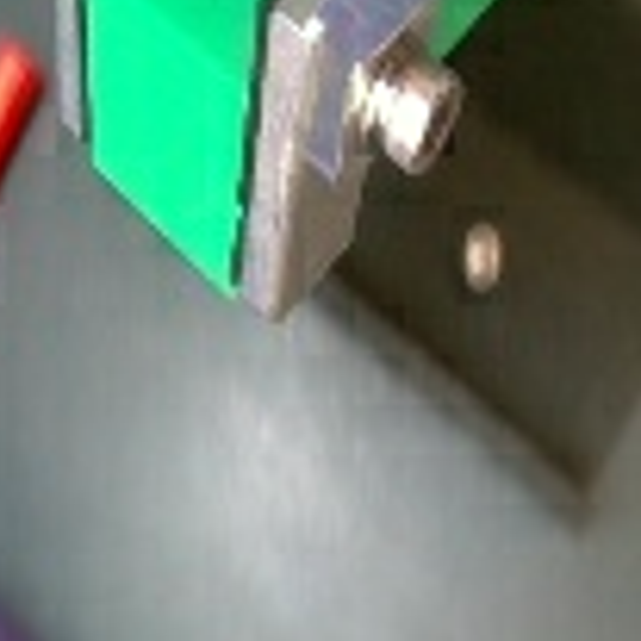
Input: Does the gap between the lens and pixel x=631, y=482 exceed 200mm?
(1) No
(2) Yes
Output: (2)
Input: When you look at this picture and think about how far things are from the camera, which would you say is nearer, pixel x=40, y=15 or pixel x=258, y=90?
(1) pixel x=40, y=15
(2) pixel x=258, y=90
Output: (2)
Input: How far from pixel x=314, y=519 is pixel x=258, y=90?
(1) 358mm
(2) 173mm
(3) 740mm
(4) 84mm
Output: (2)
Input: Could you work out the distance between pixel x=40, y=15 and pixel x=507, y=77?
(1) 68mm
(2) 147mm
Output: (2)
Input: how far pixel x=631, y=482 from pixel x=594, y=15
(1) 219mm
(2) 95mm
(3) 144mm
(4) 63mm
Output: (2)
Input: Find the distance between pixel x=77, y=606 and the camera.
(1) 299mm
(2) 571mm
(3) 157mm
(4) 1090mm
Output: (1)
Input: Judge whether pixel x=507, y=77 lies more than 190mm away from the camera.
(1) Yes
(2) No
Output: (1)
